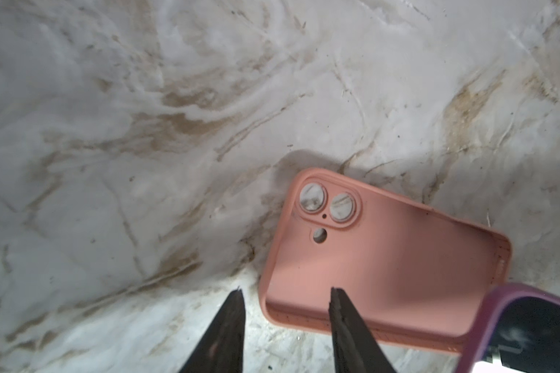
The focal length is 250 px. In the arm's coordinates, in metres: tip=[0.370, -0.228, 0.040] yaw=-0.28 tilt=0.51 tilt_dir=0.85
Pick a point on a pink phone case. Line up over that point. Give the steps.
Pink phone case: at (511, 292)
Where the gripper would land: (272, 274)
Error right in the image: about 0.078 m
Error up in the image: about 0.009 m (measured in the arm's xy plane; from this camera angle, the point appears below the landing spot)
Image right, in the arm's axes = (cos(yaw), sin(yaw)) = (cos(-0.28), sin(-0.28)) = (0.961, -0.276)
Image up, in the arm's axes = (-sin(yaw), cos(yaw)) = (0.276, 0.961)
Move = error right * image right + error up * image up = 0.078 * (0.961, -0.276) + 0.009 * (0.276, 0.961) = (0.077, -0.013) m
Target = tip + move = (0.370, -0.228) + (0.077, -0.013) = (0.447, -0.241) m
Length of the move = sqrt(0.077^2 + (-0.013)^2) = 0.078 m
Already lined up (within 0.02 m)? 0.078 >= 0.02, so no
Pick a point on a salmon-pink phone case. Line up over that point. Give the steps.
Salmon-pink phone case: at (416, 264)
Where the gripper would land: (272, 274)
Error right in the image: about 0.088 m
Error up in the image: about -0.004 m
Image right, in the arm's axes = (cos(yaw), sin(yaw)) = (cos(-0.28), sin(-0.28)) = (0.961, -0.276)
Image up, in the arm's axes = (-sin(yaw), cos(yaw)) = (0.276, 0.961)
Move = error right * image right + error up * image up = 0.088 * (0.961, -0.276) + (-0.004) * (0.276, 0.961) = (0.083, -0.028) m
Target = tip + move = (0.370, -0.228) + (0.083, -0.028) = (0.453, -0.256) m
Length of the move = sqrt(0.083^2 + (-0.028)^2) = 0.088 m
Already lined up (within 0.02 m)? 0.088 >= 0.02, so no
